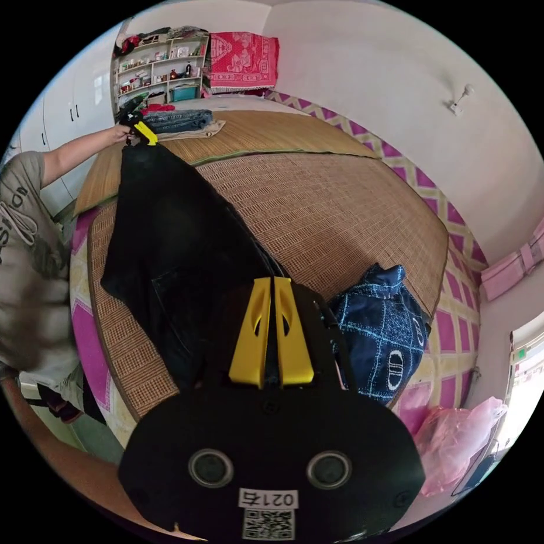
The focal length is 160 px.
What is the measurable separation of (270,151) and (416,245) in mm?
895

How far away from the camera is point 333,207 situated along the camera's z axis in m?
0.602

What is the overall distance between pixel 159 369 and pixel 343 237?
0.642 meters

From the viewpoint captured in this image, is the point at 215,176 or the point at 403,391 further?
the point at 215,176

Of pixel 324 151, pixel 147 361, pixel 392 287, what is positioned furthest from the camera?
pixel 324 151

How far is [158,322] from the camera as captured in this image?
0.271 metres

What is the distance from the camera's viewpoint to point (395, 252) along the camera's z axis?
575 millimetres

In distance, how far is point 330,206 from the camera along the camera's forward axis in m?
0.605

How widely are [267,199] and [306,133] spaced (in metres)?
1.003

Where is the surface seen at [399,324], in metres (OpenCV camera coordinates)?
(0.322, 0.131, 0.331)

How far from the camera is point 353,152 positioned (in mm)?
1047

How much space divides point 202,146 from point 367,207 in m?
0.854

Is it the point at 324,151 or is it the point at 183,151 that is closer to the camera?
the point at 183,151

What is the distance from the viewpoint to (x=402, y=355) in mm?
302

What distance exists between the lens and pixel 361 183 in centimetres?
79.3

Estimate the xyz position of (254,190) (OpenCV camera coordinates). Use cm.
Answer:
(-6.4, -28.6, 54.7)

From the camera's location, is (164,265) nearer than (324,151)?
Yes

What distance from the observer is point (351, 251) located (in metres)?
0.506

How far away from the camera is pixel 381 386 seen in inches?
10.28

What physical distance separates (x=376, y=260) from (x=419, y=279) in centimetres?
26.7

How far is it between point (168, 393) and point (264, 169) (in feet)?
2.641

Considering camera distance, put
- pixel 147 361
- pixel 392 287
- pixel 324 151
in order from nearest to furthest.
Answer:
pixel 147 361 < pixel 392 287 < pixel 324 151

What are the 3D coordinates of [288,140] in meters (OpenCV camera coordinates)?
(0.095, -0.831, 0.856)
